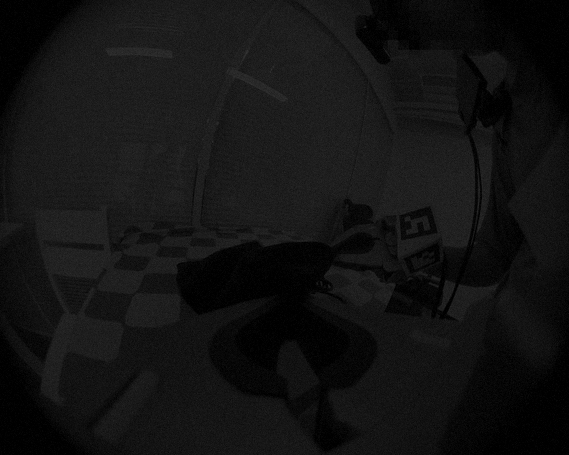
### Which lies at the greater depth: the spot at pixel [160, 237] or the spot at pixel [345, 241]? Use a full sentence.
Given the spot at pixel [160, 237] and the spot at pixel [345, 241], the farther one from the lens is the spot at pixel [160, 237].

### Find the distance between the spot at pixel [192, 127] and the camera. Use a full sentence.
The distance between the lens and the spot at pixel [192, 127] is 36.6 cm.

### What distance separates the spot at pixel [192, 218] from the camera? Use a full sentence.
Seen from the camera, the spot at pixel [192, 218] lies at a depth of 47.3 cm.

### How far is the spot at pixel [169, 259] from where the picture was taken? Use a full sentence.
The image puts the spot at pixel [169, 259] at a depth of 26.8 cm.

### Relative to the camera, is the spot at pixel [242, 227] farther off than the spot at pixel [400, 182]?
No

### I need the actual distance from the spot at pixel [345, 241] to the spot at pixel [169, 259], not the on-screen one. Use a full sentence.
The straight-line distance between the spot at pixel [345, 241] and the spot at pixel [169, 259] is 40.8 cm.

